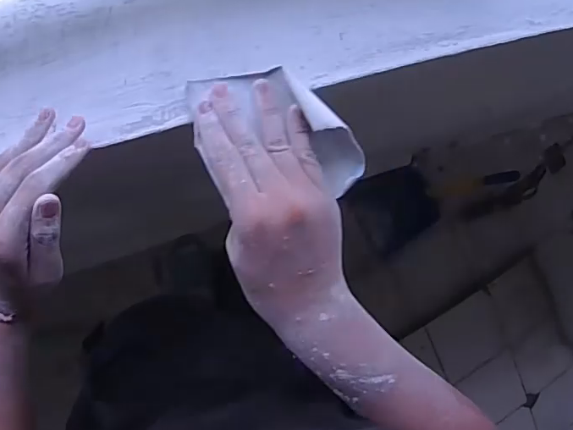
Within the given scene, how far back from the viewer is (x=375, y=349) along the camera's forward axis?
14.19 inches

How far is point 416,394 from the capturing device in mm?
361

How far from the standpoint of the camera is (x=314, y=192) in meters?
0.337

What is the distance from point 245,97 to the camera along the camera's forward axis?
0.355m

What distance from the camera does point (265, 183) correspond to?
32.8cm

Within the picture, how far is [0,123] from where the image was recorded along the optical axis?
1.102 feet

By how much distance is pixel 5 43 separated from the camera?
0.343 meters
